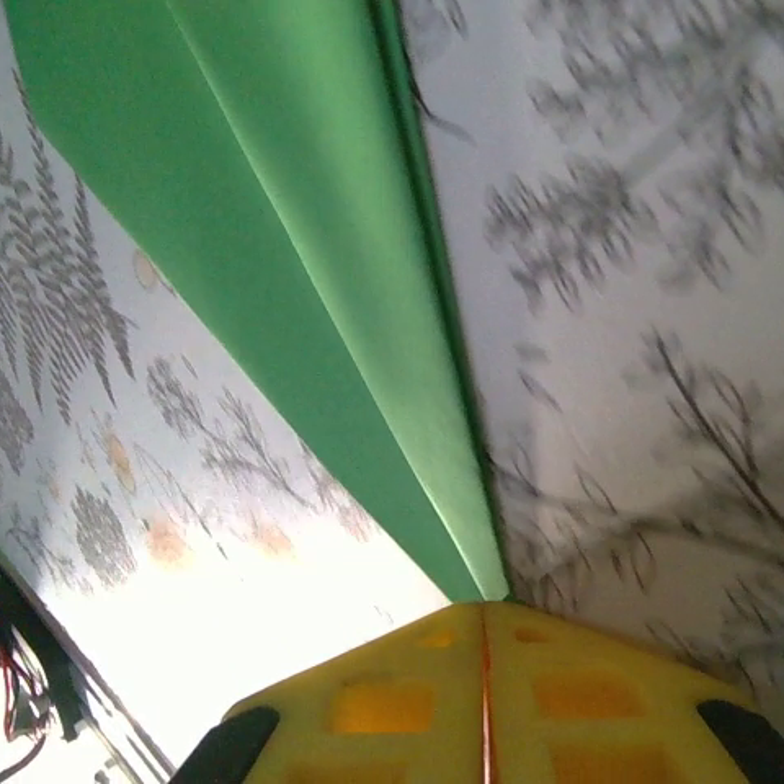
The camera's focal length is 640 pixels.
Input: How far vertically does the green paper @ [232, 129] sit from the gripper's forward line, in the gripper's own frame?
Output: Roughly 67 millimeters up.
Input: Find the left/right offset of the green paper @ [232, 129] relative to the tips of the gripper.
Output: Looks like 36 millimeters left.
